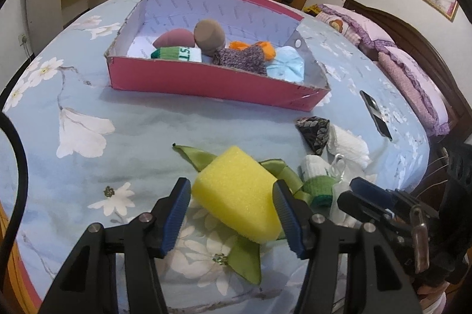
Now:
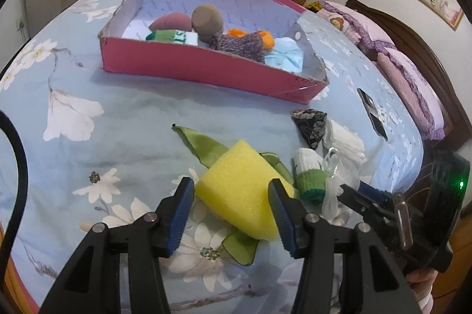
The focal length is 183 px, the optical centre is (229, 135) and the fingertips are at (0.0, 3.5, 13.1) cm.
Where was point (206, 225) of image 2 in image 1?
[218, 233]
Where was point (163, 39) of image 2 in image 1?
[167, 57]
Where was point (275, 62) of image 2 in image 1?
[277, 73]
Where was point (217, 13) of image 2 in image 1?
[218, 27]
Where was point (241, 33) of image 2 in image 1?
[243, 45]
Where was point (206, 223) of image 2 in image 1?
[217, 231]
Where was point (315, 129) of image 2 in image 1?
[319, 136]
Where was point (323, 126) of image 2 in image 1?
[326, 132]
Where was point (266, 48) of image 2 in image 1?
[267, 58]
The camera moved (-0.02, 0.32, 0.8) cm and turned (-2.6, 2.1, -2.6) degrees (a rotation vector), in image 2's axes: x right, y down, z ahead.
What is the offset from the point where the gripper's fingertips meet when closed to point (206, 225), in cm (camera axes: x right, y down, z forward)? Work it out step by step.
Same point in image 1: (218, 233)
Lens distortion: too large to triangulate
Depth by eye ~ 12.0 cm
Right of the camera ~ -1.7 cm
Down from the camera ~ 6.5 cm
From the fingertips = (right, down, depth) - fingertips = (-1.7, 6.5, 12.0) - (0.0, 3.5, 13.1) = (-1.7, 3.0, -1.1) cm
Between the fingers? no
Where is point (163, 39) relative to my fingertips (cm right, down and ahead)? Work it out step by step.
Same point in image 1: (167, 57)
Lens distortion: too large to triangulate
Depth by eye ~ 15.4 cm
Right of the camera ~ -6.6 cm
Down from the camera ~ -9.5 cm
From the fingertips = (right, down, depth) - fingertips = (-6.6, -9.5, 15.4) - (0.0, 3.5, 13.1) = (-6.6, -13.0, 2.3) cm
Between the fingers? no
